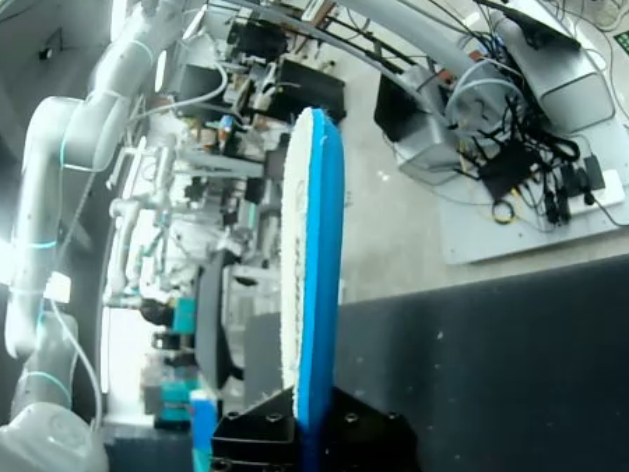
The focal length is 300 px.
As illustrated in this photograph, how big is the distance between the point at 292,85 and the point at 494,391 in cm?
219.3

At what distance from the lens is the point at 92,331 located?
14.326 feet

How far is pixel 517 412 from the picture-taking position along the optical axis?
147mm

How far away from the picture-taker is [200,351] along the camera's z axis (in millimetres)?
1912

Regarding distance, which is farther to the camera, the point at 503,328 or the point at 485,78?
the point at 485,78

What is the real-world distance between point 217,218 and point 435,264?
11.676 feet

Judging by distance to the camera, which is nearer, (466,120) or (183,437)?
(466,120)

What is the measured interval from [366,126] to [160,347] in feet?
17.608

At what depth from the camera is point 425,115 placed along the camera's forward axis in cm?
90.4

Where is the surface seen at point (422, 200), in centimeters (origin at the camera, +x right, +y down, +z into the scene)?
(49.0, -17.5, 128.6)

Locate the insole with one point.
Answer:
[311,261]

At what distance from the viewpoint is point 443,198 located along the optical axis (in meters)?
1.065

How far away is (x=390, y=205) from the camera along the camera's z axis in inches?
58.57

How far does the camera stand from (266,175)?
80.85 inches

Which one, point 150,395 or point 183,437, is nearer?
point 183,437

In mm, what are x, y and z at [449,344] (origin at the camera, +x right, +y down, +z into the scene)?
(118, 90, 225)

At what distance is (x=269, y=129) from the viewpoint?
2912 mm

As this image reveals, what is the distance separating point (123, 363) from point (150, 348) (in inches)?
26.80
